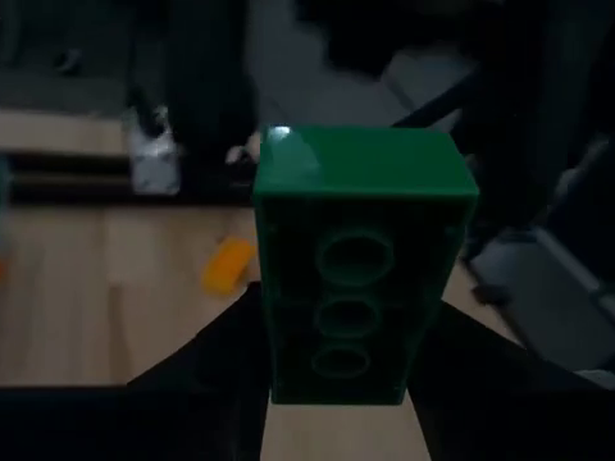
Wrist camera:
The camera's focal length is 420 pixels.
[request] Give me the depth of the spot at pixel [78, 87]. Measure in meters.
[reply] Roughly 2.111 m.
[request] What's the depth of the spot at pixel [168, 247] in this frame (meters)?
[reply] The spot at pixel [168, 247] sits about 0.465 m away.
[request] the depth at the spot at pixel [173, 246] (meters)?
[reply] 0.469 m.
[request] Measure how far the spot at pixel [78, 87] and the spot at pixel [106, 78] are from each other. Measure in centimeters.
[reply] Around 18.9 cm, point to point.
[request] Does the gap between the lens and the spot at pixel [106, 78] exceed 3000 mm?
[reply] no
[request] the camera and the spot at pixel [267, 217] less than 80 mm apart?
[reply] yes
